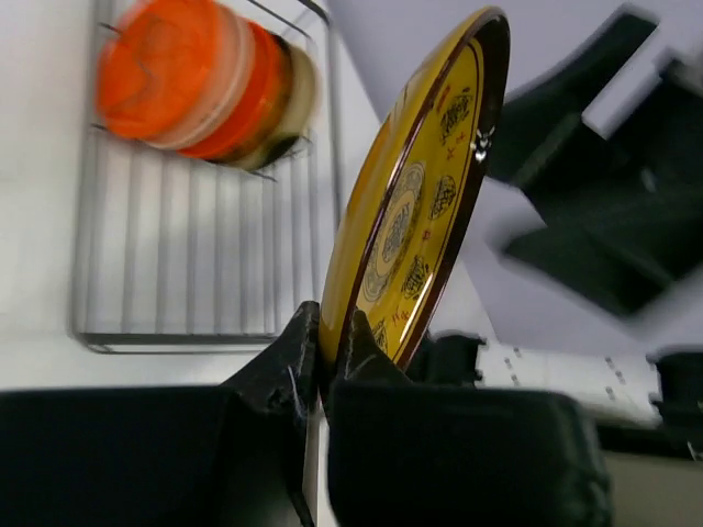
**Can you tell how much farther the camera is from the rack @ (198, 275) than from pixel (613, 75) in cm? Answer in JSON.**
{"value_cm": 24.5}

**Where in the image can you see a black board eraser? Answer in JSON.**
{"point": null}

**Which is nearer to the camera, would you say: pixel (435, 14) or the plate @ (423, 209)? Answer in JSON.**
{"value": "plate @ (423, 209)"}

